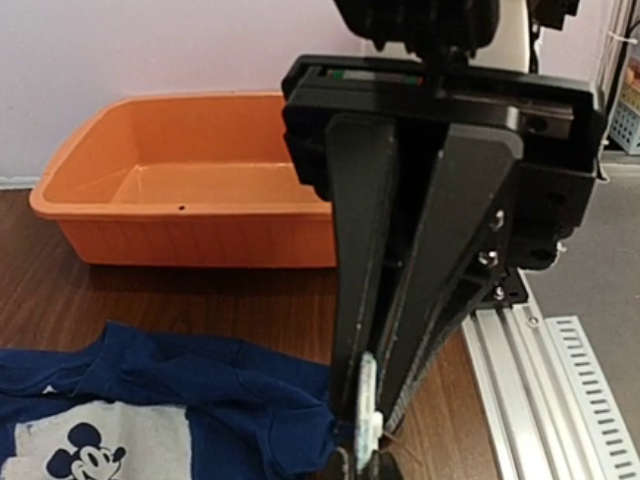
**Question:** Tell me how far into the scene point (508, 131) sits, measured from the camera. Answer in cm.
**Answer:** Roughly 12.1 cm.

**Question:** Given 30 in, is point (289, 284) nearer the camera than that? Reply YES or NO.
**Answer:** YES

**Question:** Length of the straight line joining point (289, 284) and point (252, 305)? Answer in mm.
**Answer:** I get 47 mm.

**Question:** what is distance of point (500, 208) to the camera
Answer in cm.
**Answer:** Approximately 12.2 cm.

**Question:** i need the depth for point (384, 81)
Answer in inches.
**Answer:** Point (384, 81) sits about 5.5 in away.

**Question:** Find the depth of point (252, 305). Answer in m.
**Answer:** Close to 0.501 m.

